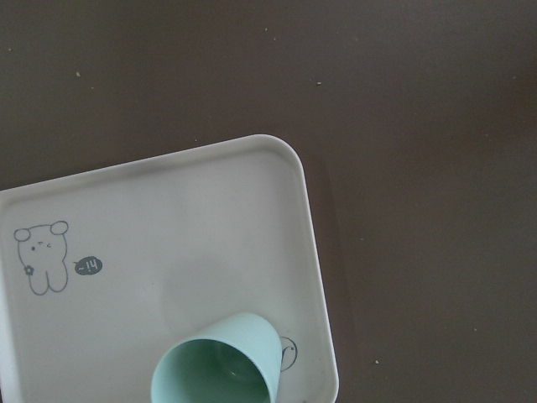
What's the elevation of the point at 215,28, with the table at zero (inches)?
It's 0.0 inches up.
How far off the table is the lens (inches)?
It's 11.7 inches up.
